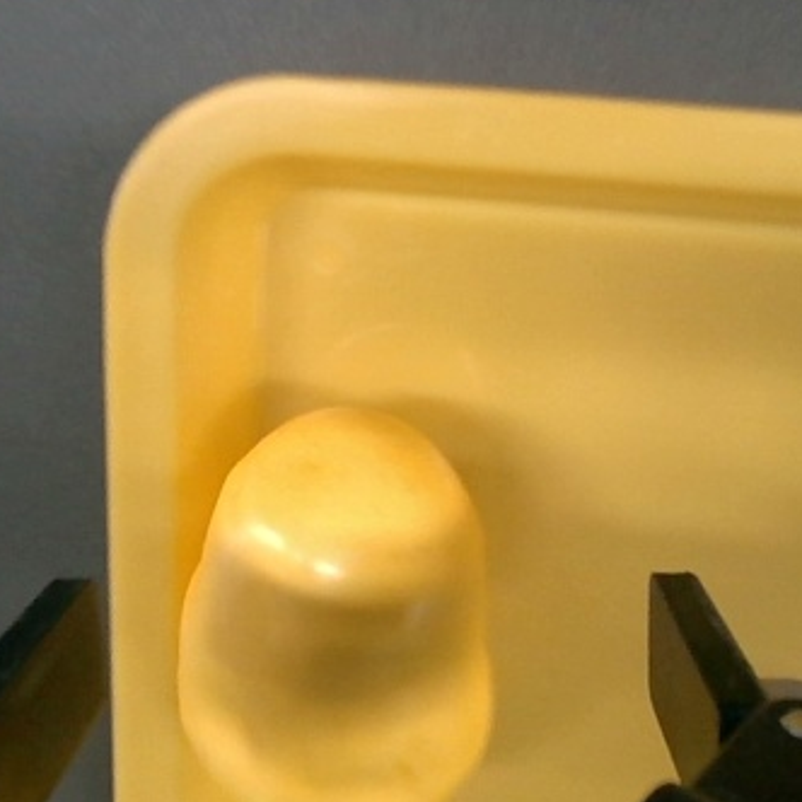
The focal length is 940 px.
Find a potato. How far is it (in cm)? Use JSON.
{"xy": [341, 622], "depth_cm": 16.8}
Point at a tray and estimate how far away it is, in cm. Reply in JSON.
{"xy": [745, 349], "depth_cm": 19.9}
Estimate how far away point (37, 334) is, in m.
0.217
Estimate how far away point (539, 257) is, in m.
0.199
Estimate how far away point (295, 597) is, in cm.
16.8
